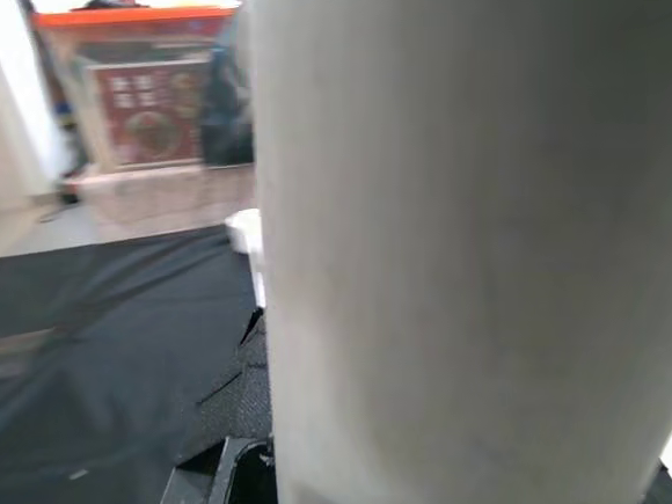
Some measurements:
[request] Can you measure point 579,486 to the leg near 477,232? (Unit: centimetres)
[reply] around 4 cm
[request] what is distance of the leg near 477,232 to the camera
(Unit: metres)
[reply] around 0.04 m
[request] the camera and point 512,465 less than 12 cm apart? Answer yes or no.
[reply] yes
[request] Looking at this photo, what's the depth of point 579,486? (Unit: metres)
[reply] around 0.05 m
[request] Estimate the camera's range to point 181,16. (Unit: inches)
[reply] around 32 in
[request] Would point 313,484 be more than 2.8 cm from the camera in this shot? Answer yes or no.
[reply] yes
